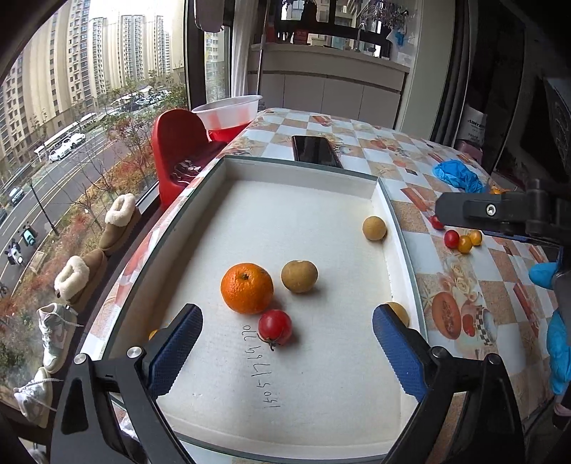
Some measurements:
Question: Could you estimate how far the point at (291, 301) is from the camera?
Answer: I'd estimate 0.171 m.

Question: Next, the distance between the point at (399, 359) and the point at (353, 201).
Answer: About 0.230 m, straight-line.

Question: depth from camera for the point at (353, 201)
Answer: The depth is 0.275 m.

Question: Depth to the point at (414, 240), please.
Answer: Looks like 0.238 m.

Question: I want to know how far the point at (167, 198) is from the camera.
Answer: Roughly 0.815 m.

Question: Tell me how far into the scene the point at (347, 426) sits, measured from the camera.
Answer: It's about 0.105 m away.

